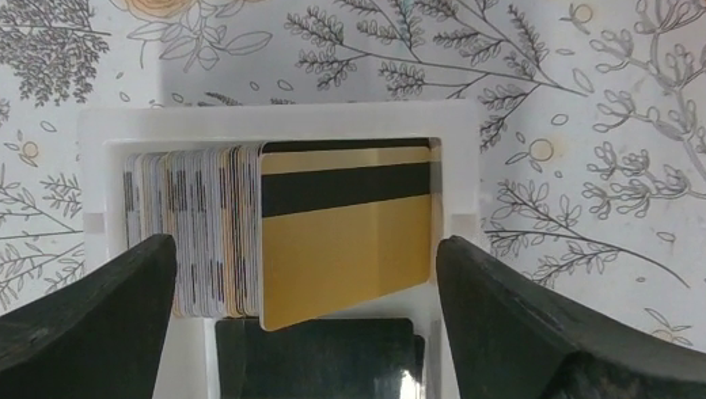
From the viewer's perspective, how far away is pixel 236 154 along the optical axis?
0.18 metres

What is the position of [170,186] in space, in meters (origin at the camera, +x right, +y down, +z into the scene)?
(-0.057, -0.004, 0.178)

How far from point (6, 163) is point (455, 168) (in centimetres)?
21.0

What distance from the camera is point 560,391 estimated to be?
81 mm

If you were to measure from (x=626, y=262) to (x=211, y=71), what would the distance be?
0.615ft

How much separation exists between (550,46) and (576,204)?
6.3cm

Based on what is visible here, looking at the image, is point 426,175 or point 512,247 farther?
point 512,247

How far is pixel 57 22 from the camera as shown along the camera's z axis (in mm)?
248

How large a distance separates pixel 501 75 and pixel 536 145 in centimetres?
3.1

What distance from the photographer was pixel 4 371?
0.07 meters

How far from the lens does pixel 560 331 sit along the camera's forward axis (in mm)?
89

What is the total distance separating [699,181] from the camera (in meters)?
0.24

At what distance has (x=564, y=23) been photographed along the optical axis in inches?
9.14

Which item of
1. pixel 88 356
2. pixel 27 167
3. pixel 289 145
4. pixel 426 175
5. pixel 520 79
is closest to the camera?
pixel 88 356

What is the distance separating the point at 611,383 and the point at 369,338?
0.19 m

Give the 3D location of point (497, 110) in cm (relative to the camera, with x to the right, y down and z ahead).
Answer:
(5.7, -3.6, 23.9)

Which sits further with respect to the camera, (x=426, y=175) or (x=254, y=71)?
(x=254, y=71)

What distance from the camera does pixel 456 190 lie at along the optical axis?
0.564 feet

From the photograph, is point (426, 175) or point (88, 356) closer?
point (88, 356)

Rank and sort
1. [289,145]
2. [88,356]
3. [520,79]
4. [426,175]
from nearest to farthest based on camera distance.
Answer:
1. [88,356]
2. [289,145]
3. [426,175]
4. [520,79]

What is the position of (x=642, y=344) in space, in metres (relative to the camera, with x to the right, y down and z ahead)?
(0.040, 0.020, 0.086)

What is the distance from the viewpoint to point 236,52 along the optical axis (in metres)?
0.24

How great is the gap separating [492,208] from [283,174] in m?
0.10
